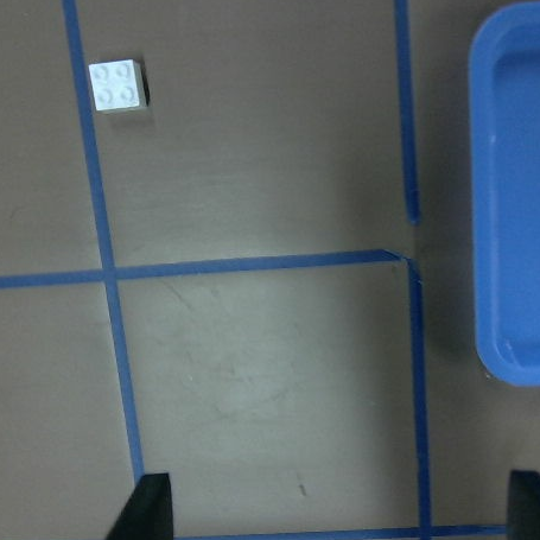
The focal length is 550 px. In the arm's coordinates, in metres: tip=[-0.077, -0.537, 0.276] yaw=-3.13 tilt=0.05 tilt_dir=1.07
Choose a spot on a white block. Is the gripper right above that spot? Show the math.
White block: at (115, 81)
Going straight down, the gripper lands at: (326, 298)
Gap right in the image ≈ -0.148 m
Gap up in the image ≈ 0.164 m
Image right, in the arm's axes = (cos(yaw), sin(yaw)) = (cos(-3.13), sin(-3.13)) = (-1.000, -0.012)
Image up, in the arm's axes = (-sin(yaw), cos(yaw)) = (0.012, -1.000)
Move = gap right × image right + gap up × image up = -0.148 × (-1.000, -0.012) + 0.164 × (0.012, -1.000) = (0.150, -0.162) m
New position = tip + move = (-0.077, -0.537) + (0.150, -0.162) = (0.073, -0.699) m
Length of the move = √(0.150² + (-0.162)²) = 0.221 m
Lined up (within 0.02 m)? 0.221 ≥ 0.02, so no
